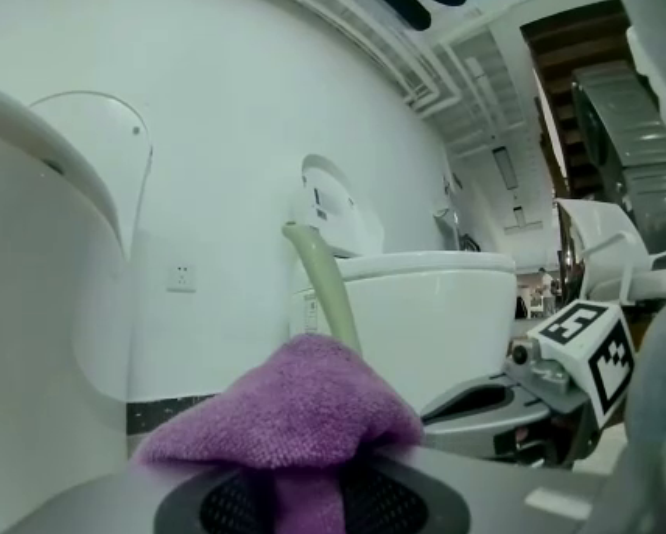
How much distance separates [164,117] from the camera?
2.122ft

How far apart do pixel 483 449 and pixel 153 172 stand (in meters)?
0.91

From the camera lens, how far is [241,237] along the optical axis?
0.75m

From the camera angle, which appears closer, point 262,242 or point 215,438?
point 215,438

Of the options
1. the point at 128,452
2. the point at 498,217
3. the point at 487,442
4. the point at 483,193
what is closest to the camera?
the point at 487,442

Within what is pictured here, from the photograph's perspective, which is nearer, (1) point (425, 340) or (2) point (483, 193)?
(1) point (425, 340)

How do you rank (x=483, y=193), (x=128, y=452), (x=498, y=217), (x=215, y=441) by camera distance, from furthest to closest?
(x=498, y=217), (x=483, y=193), (x=128, y=452), (x=215, y=441)

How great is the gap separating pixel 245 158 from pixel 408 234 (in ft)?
3.74

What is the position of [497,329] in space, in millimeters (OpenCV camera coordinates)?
(331, 109, 420)

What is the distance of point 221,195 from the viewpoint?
733 millimetres

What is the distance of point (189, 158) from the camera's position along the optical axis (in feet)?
2.24

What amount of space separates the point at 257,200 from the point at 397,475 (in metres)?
0.88

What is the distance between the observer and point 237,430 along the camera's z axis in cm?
6.1

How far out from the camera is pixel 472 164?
342.0cm

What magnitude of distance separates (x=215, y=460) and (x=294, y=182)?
101.4 centimetres

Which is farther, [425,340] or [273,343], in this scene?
[273,343]

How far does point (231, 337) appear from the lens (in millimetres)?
643

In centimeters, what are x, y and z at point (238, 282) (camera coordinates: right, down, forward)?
(-29.5, 4.3, 70.3)

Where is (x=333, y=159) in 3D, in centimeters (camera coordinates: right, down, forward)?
(1.2, -55.5, 120.7)

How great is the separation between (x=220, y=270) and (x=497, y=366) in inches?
29.87

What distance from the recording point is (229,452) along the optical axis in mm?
57

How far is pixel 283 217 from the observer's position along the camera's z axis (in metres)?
0.89

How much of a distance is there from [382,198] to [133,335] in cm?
140.6
